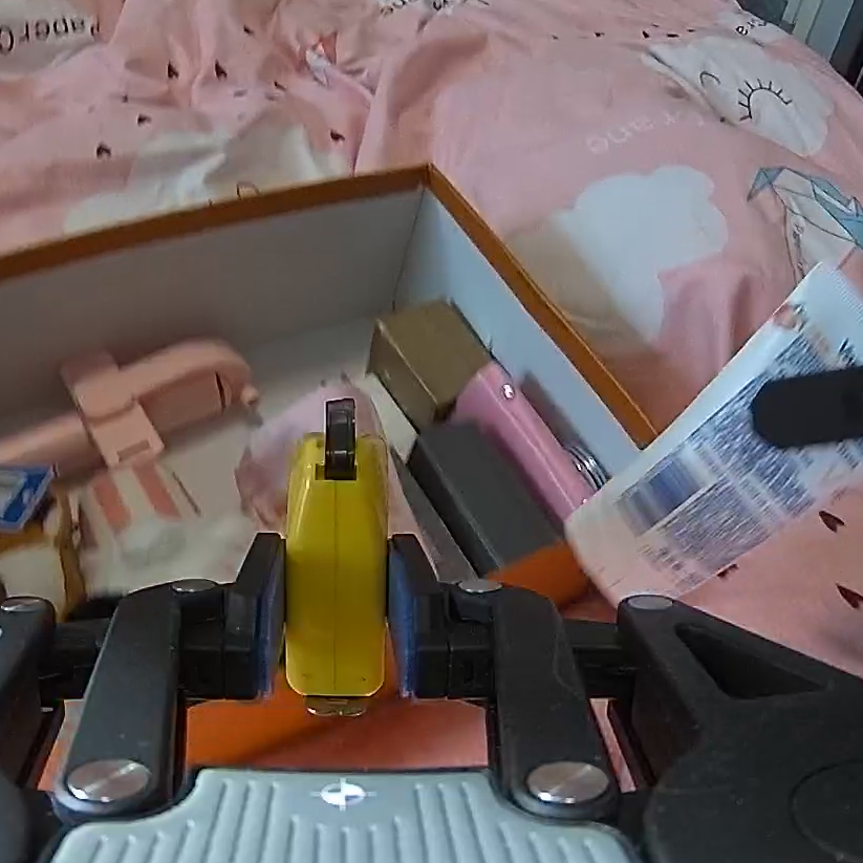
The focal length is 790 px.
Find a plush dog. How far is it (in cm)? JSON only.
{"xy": [23, 559], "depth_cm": 28.5}
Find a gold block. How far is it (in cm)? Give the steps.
Pixel: (427, 349)
Endpoints: (386, 389), (468, 322)
Size in pixels = √((468 - 386)² + (389 - 322)²) = 106 px
Real size ≈ 5.6 cm
Depth = focal length · real size / size in pixels = 790 · 5.6 / 106 = 41.7 cm
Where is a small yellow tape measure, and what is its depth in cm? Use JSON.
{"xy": [335, 569], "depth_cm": 13.9}
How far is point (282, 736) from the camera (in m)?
0.285
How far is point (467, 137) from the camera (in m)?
0.546
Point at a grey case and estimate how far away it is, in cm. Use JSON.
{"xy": [484, 496], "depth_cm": 32.4}
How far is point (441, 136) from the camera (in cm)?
56.7
